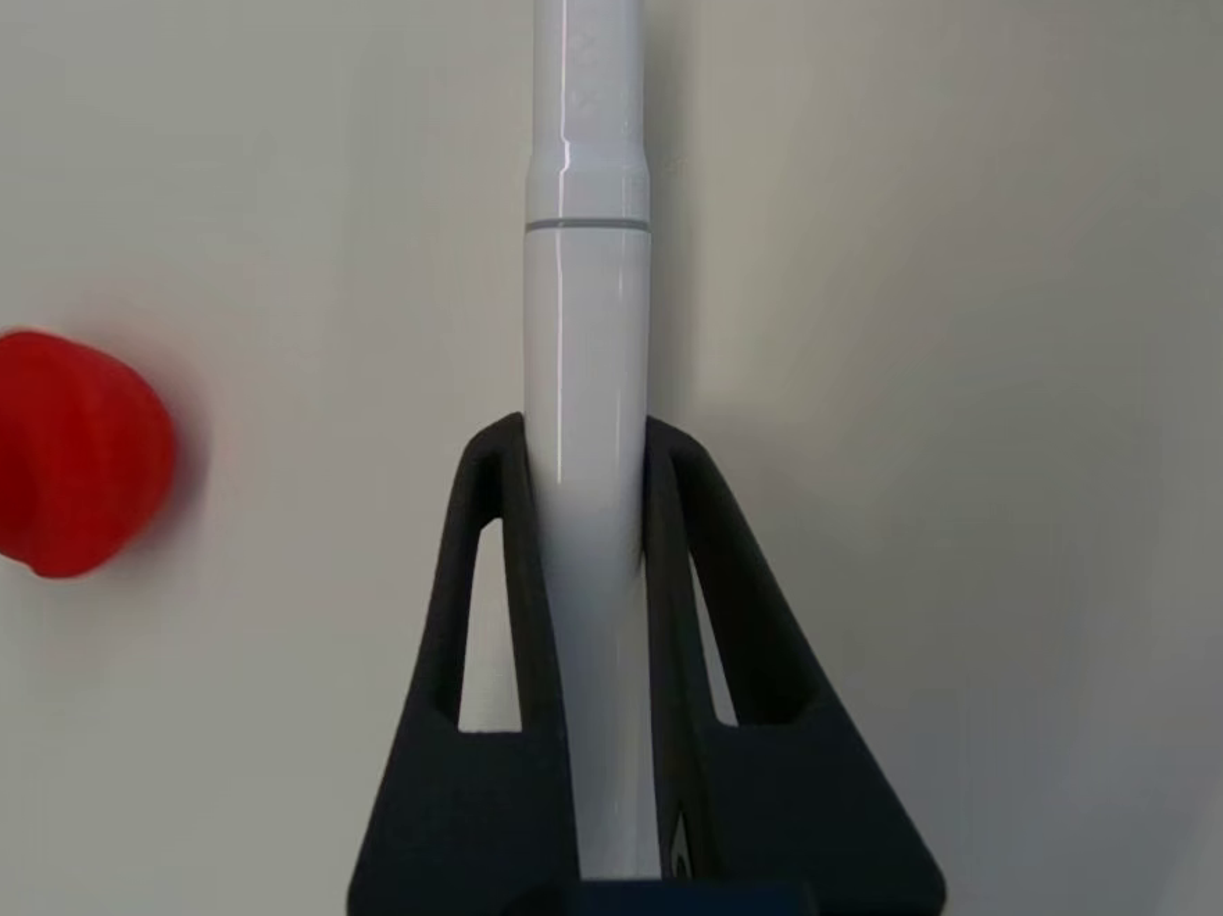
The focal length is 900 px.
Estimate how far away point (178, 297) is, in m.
0.179
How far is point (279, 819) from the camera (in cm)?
19.4
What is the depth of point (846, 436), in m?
0.140
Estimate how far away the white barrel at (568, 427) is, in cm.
12.2
